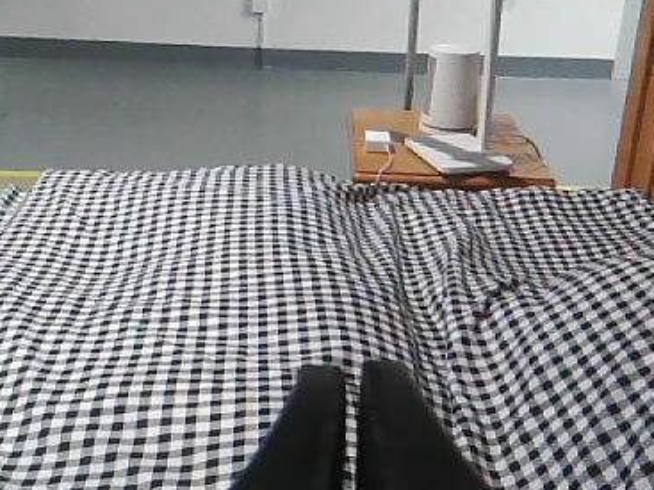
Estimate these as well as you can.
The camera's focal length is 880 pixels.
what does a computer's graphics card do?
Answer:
it handles drawing images and video so they can be shown on the screen.
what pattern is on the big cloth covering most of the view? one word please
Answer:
checkered
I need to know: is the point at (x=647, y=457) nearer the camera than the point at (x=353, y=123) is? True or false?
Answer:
True
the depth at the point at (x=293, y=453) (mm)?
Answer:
95 millimeters
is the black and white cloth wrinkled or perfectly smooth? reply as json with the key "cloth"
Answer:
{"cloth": "wrinkled"}
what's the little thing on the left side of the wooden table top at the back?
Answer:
it's a small white box-shaped object with a cable coming out of it.
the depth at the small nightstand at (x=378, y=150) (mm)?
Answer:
1817 millimeters
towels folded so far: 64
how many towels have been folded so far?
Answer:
64 towels
